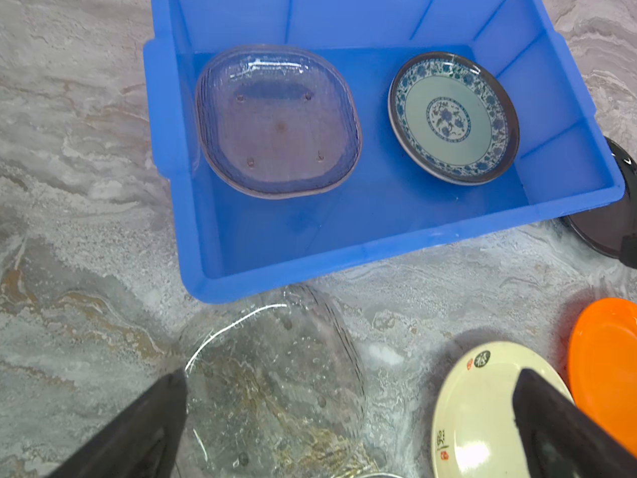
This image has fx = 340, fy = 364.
Sweeping your eyes across from the right edge, would the black plate seen at [603, 224] be seen before or after the midpoint?
Options: before | after
Answer: before
Turn this picture through a full turn: is the black plate seen at [603, 224] then on the left or right of it?
Options: left | right
Answer: right
